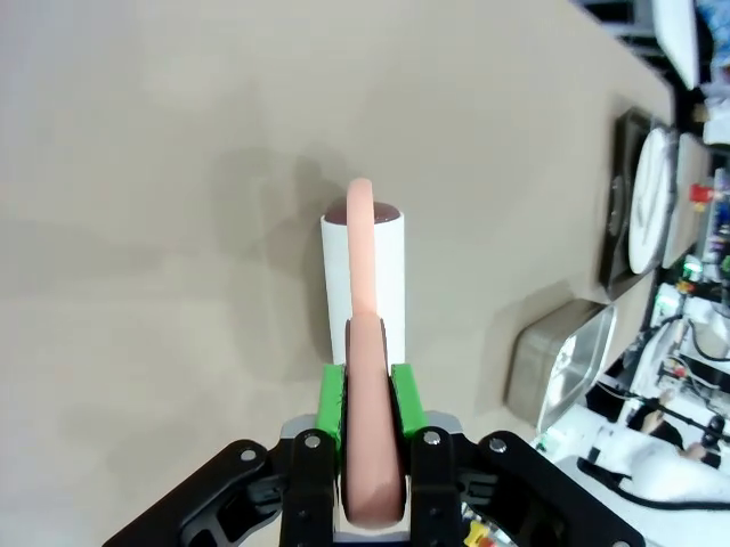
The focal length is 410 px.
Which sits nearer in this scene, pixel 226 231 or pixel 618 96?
pixel 226 231

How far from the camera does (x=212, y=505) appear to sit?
3.31 inches

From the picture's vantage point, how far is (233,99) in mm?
182

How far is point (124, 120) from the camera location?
154 millimetres

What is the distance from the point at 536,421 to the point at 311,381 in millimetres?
278

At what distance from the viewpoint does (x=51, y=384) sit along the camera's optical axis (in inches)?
6.27

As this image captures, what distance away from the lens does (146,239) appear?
0.176m

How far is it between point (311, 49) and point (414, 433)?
19.4cm

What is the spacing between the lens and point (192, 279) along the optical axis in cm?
19.6

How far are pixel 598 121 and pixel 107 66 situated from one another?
1.667ft

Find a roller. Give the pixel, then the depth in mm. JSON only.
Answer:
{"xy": [363, 268], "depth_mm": 158}

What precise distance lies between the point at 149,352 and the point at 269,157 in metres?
0.118

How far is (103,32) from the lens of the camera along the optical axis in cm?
13.3

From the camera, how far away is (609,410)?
197.0 cm

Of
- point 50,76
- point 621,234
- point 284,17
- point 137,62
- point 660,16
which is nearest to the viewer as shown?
point 50,76

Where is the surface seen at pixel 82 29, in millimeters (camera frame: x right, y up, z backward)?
(-123, 110, -127)

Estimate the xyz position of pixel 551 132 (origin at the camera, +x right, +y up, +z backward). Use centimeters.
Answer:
(18.6, 14.6, -36.6)

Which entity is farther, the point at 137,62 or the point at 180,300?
the point at 180,300
